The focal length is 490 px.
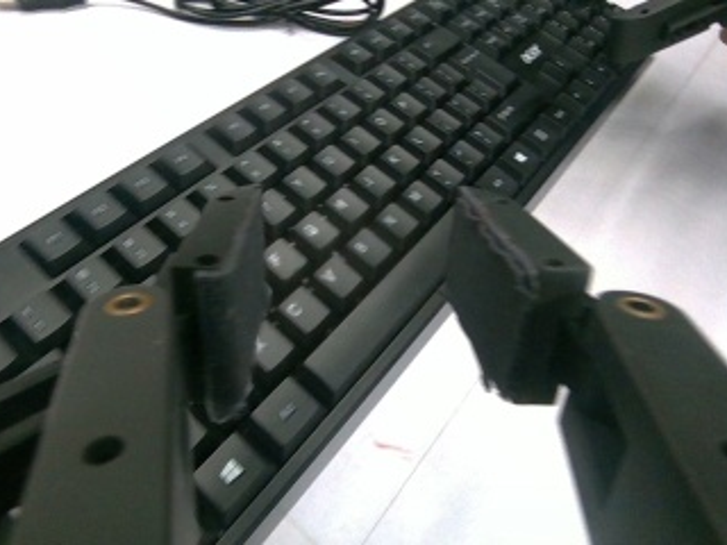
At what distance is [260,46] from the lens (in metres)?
0.28

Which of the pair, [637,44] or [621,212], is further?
[621,212]

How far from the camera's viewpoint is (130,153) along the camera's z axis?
213 mm

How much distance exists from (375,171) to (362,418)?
0.10m

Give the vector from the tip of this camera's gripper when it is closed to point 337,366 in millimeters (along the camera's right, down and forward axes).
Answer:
(-5, 36, 56)

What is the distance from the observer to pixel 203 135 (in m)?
0.20

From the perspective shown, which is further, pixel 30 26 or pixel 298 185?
pixel 30 26

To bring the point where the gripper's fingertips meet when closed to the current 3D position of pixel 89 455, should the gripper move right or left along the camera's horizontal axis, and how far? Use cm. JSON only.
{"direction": "left", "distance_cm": 2.6}

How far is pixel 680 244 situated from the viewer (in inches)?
10.27

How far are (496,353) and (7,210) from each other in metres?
0.19

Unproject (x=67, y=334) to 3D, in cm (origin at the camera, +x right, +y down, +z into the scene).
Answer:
(-9.4, 2.0, 14.8)

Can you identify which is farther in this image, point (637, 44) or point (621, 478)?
point (637, 44)

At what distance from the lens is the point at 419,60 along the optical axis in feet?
0.85

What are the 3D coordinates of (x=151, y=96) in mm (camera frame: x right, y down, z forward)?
(-105, -87, 235)

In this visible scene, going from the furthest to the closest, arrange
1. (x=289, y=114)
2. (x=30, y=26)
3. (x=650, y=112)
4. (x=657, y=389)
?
(x=650, y=112) → (x=30, y=26) → (x=289, y=114) → (x=657, y=389)

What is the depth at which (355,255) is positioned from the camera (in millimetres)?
187

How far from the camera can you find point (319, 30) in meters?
0.30

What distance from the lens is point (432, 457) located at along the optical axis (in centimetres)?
17.3

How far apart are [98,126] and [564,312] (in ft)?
0.71

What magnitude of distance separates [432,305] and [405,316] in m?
0.01

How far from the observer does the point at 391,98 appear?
0.24 m

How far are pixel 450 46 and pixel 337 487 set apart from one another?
0.23 metres

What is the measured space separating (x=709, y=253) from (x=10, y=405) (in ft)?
0.98

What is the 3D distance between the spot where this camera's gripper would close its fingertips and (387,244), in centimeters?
8.9

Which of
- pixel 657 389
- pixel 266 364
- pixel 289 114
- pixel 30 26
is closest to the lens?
pixel 657 389

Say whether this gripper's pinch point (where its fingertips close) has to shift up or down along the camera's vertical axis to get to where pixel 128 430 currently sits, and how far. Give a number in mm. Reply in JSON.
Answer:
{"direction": "down", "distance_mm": 23}

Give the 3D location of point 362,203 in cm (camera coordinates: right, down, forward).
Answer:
(-0.1, -2.8, 20.1)
